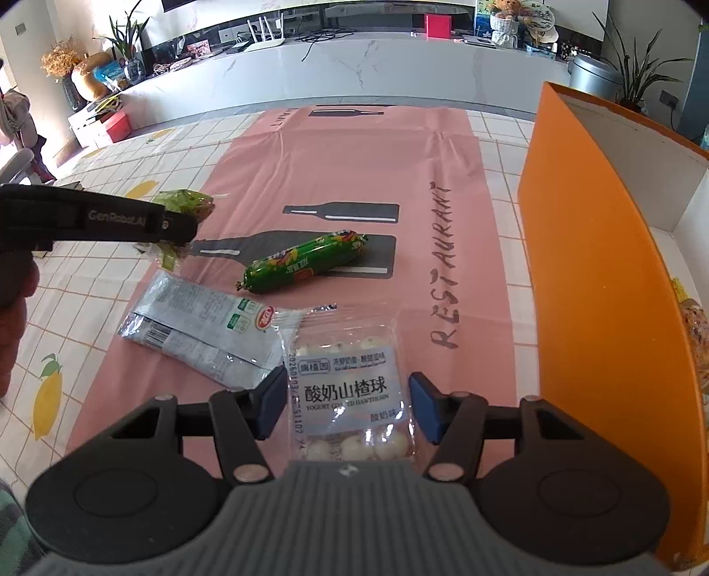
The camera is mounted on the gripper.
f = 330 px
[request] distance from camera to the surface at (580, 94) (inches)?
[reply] 7.0 inches
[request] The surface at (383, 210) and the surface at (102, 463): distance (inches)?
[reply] 10.3 inches
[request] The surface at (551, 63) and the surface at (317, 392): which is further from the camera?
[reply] the surface at (551, 63)
